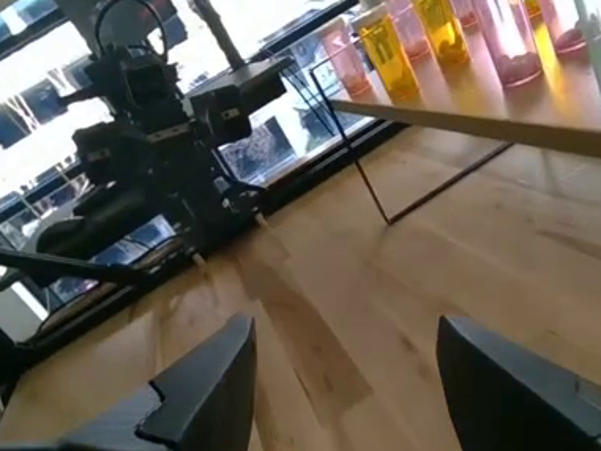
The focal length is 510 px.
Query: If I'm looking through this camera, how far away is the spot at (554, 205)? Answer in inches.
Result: 16.7 in
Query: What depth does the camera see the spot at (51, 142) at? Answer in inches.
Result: 130.0 in
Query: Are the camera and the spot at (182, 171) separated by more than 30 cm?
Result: Yes
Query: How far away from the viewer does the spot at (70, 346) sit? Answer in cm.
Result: 70.9 cm
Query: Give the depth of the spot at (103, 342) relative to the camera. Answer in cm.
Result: 65.4 cm
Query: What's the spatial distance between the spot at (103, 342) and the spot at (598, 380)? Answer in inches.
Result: 22.5 in
